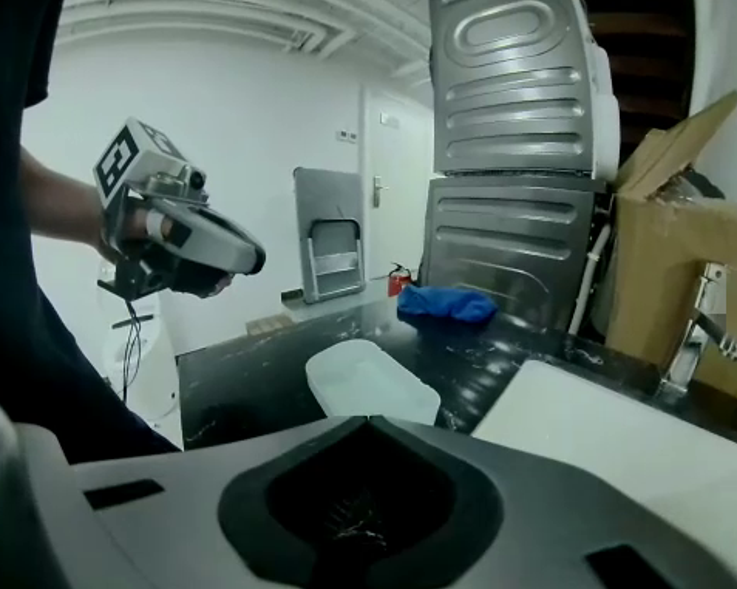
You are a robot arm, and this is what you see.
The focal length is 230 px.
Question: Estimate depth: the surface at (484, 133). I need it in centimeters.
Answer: Maybe 55.6 cm.

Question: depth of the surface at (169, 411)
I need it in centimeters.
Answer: 109.8 cm.

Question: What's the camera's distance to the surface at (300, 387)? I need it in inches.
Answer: 8.7 in or so.

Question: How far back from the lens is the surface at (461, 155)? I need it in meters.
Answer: That's 0.631 m.

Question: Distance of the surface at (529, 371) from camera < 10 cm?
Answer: Nope

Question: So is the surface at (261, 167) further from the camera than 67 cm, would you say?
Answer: Yep

